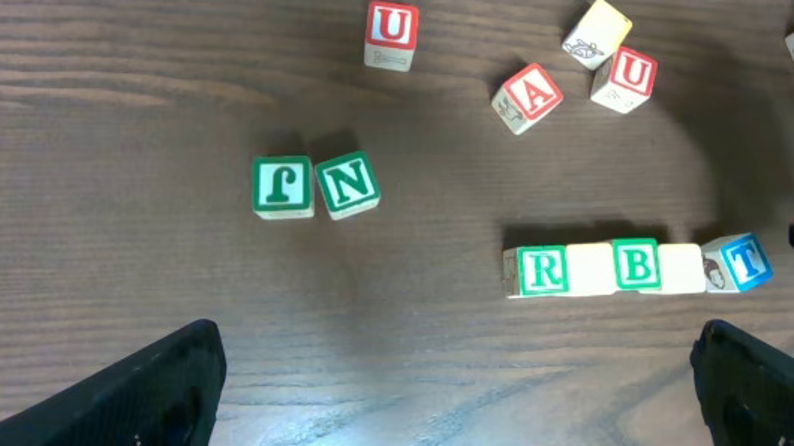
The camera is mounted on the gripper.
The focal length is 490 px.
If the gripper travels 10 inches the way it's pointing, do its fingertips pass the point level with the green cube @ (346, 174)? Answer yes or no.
yes

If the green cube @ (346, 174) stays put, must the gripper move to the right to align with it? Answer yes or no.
no

